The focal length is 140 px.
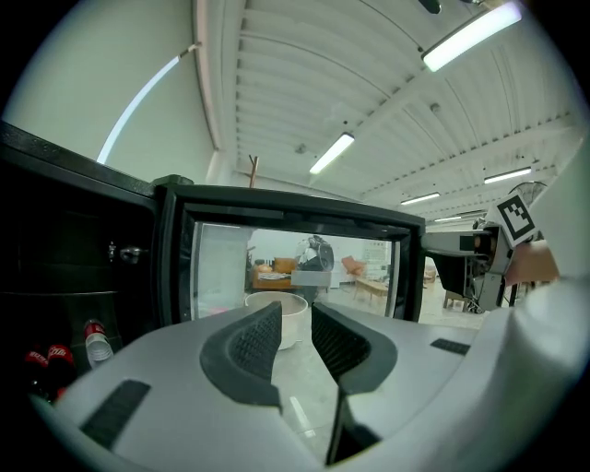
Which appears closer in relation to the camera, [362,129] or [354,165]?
[362,129]

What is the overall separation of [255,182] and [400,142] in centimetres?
326.9

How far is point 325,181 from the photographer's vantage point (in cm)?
376.8

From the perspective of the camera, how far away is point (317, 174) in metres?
3.283

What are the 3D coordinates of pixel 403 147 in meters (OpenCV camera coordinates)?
(1.941, -1.567, 1.950)

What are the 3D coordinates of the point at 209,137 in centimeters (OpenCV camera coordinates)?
(-135.3, -146.6, 170.3)

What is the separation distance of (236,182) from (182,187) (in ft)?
11.698

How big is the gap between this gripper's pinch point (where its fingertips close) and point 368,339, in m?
0.062

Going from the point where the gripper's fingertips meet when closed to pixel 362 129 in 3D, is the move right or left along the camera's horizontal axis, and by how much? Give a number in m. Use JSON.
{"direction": "right", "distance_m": 0.992}

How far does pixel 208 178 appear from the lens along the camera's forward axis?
6.694 ft

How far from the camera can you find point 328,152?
206.4cm

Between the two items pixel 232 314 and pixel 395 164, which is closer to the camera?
pixel 232 314

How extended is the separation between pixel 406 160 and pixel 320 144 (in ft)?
6.051

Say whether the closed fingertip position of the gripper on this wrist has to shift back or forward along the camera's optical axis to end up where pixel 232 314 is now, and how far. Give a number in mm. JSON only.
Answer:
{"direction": "back", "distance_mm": 24}

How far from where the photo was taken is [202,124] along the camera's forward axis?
133.6 centimetres

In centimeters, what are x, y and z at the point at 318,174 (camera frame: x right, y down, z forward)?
(52.3, -142.6, 327.3)

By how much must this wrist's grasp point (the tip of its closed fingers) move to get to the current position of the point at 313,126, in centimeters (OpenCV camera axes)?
(26.3, -178.1, 184.1)

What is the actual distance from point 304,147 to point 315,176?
1307 millimetres

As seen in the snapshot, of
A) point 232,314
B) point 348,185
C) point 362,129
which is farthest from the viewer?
point 348,185

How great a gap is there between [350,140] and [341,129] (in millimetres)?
452

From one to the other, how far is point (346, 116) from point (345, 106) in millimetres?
185

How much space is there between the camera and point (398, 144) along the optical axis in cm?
191.8

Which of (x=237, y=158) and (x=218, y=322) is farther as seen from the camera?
(x=237, y=158)

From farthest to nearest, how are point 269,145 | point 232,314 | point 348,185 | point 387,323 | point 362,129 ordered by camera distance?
1. point 348,185
2. point 269,145
3. point 362,129
4. point 232,314
5. point 387,323

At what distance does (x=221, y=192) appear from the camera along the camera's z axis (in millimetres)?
142

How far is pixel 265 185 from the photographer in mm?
3479

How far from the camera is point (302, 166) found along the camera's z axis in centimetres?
320.1
